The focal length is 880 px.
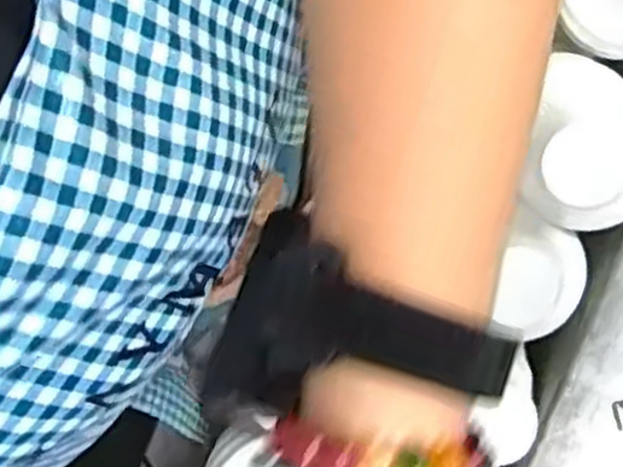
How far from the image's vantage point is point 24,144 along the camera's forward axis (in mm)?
195

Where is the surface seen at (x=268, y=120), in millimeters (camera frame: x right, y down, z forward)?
(-13, -37, 283)

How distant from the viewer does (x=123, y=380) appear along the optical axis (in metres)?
0.27

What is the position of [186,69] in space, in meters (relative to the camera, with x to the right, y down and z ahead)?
(-0.033, -0.044, 0.235)

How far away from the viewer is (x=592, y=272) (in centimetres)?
58.4

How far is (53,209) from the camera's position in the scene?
0.20 meters

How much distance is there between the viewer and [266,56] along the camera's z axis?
278mm

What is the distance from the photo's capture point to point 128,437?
105.6cm

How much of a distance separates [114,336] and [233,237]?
47 millimetres

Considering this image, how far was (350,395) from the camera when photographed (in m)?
0.23

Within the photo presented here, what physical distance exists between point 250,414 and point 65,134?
0.402 feet

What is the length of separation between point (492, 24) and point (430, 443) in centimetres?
11.8

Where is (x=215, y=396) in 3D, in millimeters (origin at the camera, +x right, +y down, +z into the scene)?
(-30, 52, 294)

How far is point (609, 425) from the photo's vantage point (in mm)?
590

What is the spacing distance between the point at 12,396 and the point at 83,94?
8.7cm

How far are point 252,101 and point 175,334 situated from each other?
77mm

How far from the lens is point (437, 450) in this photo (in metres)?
0.23
